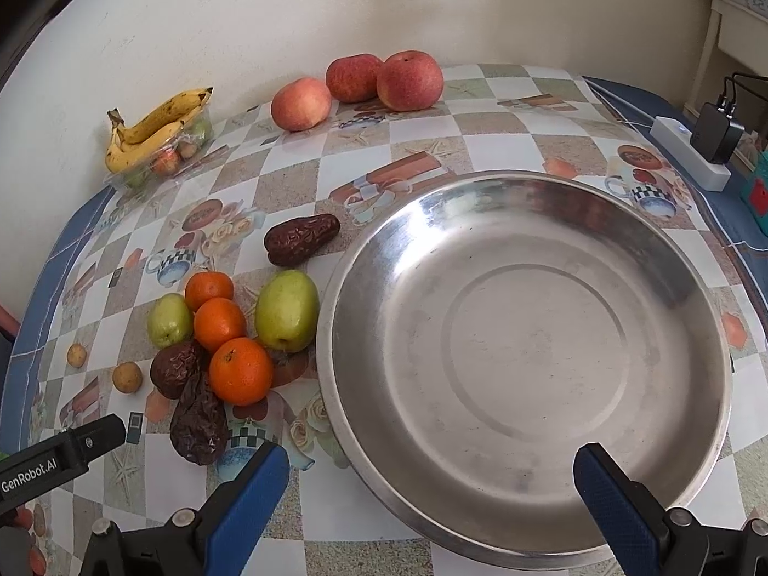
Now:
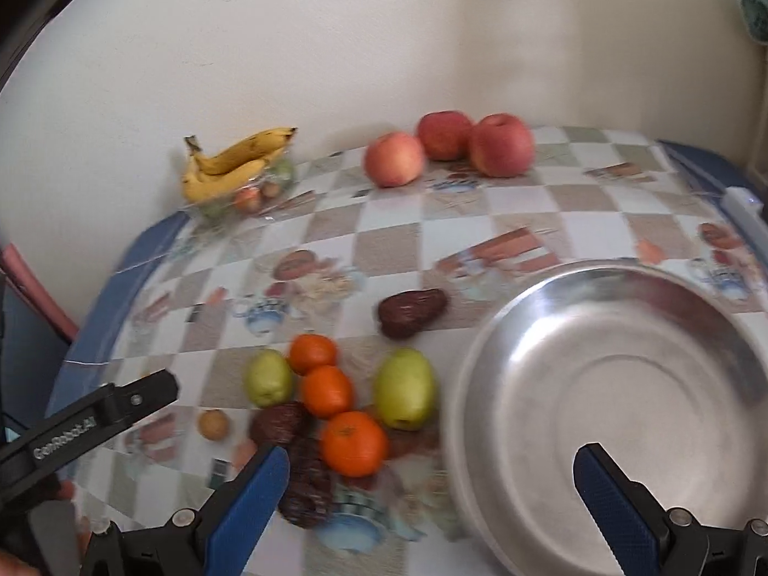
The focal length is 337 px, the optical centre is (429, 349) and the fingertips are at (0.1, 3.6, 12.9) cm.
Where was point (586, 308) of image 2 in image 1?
[479, 218]
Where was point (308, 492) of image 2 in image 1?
[199, 424]
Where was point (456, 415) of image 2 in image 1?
[331, 331]
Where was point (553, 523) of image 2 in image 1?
[453, 444]
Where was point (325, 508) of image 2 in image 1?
[217, 440]
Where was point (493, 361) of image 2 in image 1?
[373, 276]
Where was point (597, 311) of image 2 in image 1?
[492, 221]
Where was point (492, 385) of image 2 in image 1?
[374, 300]
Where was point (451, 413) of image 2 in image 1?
[326, 329]
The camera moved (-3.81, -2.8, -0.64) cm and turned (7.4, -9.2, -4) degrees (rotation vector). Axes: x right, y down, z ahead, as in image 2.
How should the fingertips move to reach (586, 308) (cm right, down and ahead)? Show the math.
Match in image 1: (479, 218)
Lens distortion: too large to triangulate
Estimated depth ≈ 22.8 cm
Right of the camera ≈ 11.6 cm
Down from the camera ≈ -3.0 cm
Offset = (right, down, depth) - fingertips = (11.6, -3.0, 22.8) - (0.1, 3.6, 12.9) = (11.5, -6.6, 9.9) cm
Is that point where the fingertips would close? no
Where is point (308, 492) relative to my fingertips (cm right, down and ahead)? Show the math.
Match in image 1: (199, 424)
Lens distortion: too large to triangulate
Estimated depth ≈ 17.6 cm
Right of the camera ≈ -7.1 cm
Down from the camera ≈ 8.5 cm
Offset = (right, down, depth) - fingertips = (-7.1, 8.5, 17.6) - (0.1, 3.6, 12.9) = (-7.2, 4.9, 4.7) cm
Is that point where the fingertips would close? no
